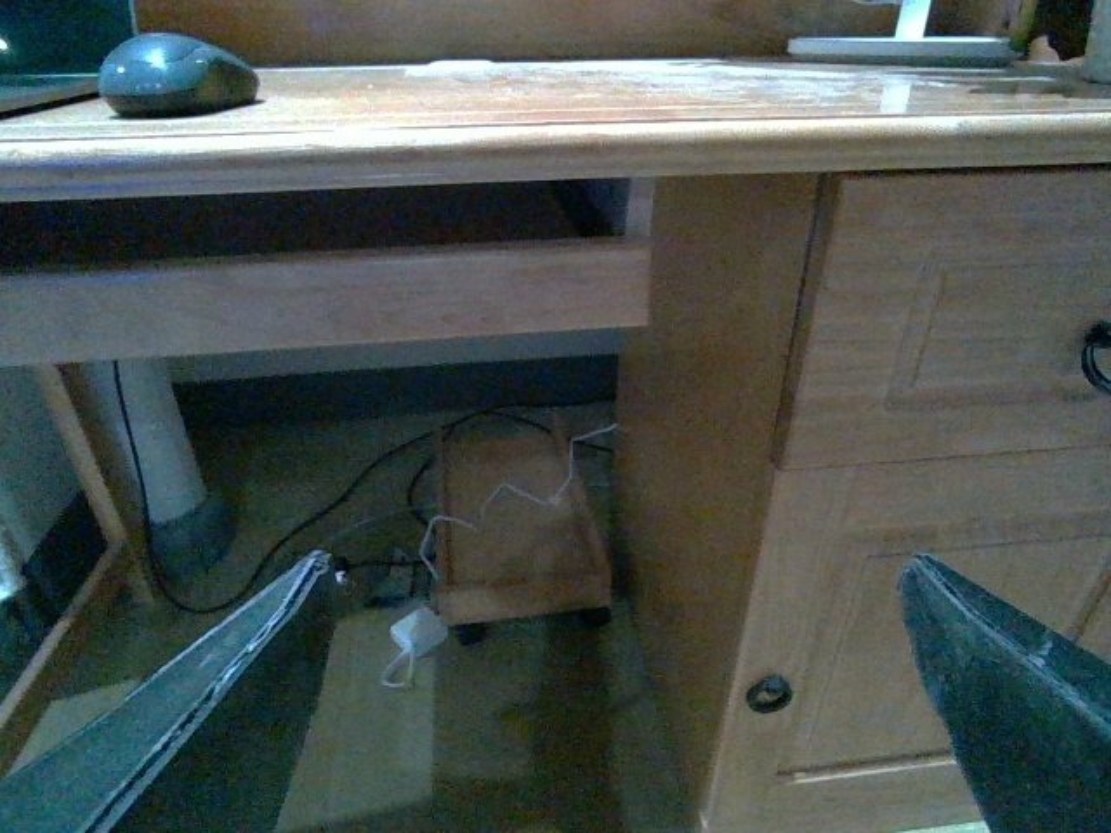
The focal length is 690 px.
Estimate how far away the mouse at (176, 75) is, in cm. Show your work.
Actual size ≈ 8.5 cm
Edges: (99, 75), (256, 75)
Size in pixels = 256 − 99 = 157 px
Depth = focal length × actual size ÷ size in pixels = 690 × 8.5 ÷ 157 = 37.4 cm
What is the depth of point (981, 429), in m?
0.47
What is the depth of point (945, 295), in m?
0.41
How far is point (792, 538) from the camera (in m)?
0.51
